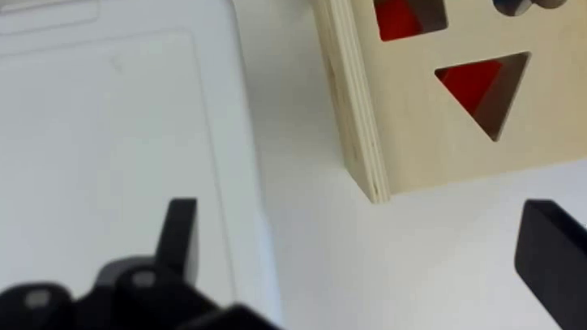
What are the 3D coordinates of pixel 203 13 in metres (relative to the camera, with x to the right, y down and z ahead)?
(-0.049, -0.081, 0.313)

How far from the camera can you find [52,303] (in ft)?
0.34

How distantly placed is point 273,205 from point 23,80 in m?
0.20

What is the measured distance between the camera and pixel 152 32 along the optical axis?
31.5 centimetres

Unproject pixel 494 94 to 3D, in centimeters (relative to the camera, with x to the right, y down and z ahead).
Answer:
(10.5, -3.7, 32.1)

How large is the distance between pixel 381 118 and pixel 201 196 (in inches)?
4.14

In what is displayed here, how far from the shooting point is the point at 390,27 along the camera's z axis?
0.33 metres

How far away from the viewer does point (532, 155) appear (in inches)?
12.51

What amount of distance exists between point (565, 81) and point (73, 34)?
25.8 cm

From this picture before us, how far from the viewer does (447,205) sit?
0.45 meters

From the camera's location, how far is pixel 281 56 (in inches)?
17.30

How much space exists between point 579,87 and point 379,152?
4.14 inches

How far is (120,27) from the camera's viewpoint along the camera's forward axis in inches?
12.34

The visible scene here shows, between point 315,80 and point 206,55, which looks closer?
point 206,55

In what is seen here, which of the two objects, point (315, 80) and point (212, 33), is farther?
point (315, 80)

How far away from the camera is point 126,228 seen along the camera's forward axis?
0.33m

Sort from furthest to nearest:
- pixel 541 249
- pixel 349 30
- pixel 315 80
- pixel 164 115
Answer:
1. pixel 315 80
2. pixel 164 115
3. pixel 349 30
4. pixel 541 249

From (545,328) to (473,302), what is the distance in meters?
0.06

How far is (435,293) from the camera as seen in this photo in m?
0.46

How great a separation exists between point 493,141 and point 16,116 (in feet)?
0.84

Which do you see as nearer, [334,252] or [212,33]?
[212,33]

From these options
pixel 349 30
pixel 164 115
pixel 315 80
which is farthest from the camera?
pixel 315 80

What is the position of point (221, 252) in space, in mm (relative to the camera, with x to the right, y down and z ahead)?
(-40, 48, 325)
